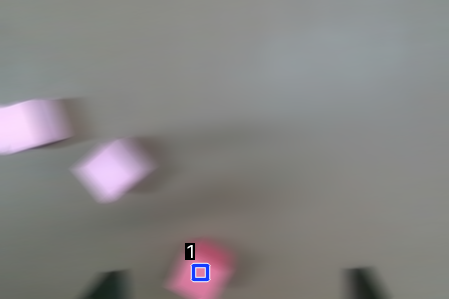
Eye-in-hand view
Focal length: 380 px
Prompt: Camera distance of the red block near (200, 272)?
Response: The camera sees the red block near (200, 272) at a depth of 20.8 inches.

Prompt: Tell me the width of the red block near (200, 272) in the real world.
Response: To fit around the red block near (200, 272), the fingers should spread 2.5 inches.

